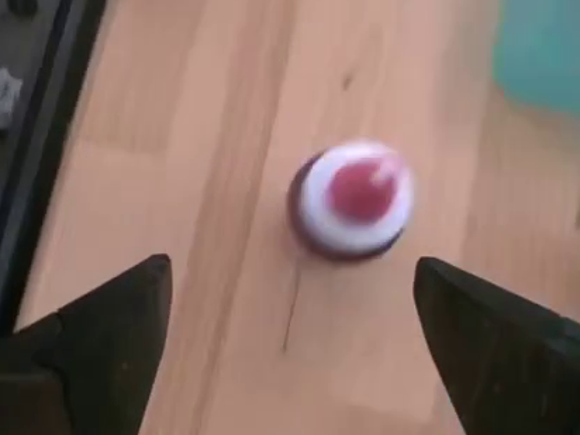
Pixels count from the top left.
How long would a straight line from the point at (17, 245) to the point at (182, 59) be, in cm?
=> 11.4
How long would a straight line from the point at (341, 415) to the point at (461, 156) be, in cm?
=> 12.5
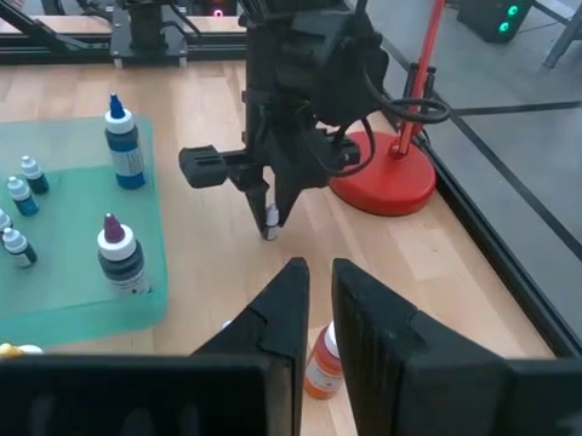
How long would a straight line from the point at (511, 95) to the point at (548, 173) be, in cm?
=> 87.0
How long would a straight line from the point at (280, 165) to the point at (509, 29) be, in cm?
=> 394.8
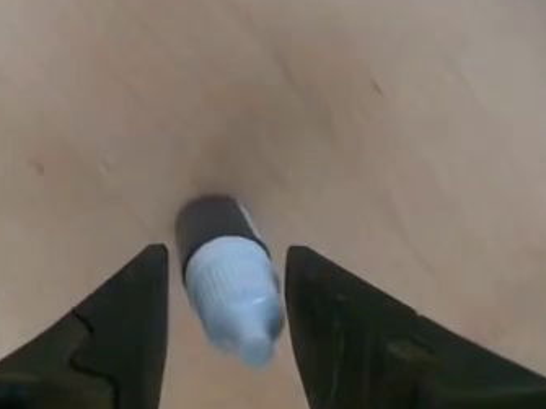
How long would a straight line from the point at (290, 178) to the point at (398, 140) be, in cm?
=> 2.6
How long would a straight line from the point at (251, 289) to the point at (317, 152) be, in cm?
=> 4.5
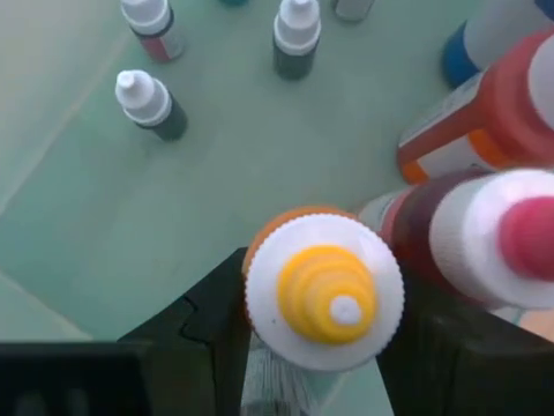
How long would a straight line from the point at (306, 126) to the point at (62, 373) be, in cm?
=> 15.3
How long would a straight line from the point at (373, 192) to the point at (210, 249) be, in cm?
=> 7.8
